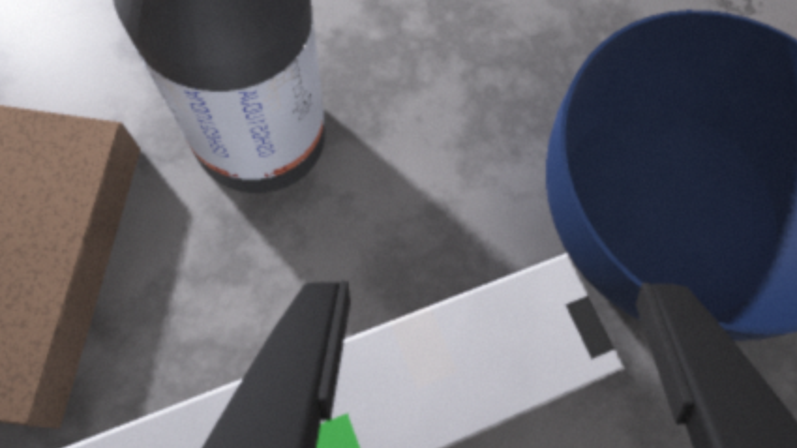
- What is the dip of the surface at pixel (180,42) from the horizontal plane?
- ~58 deg.
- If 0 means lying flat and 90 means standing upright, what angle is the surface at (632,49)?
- ~84 deg.
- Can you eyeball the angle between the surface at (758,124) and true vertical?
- ~27 deg.
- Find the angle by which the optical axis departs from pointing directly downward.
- ~21 deg.
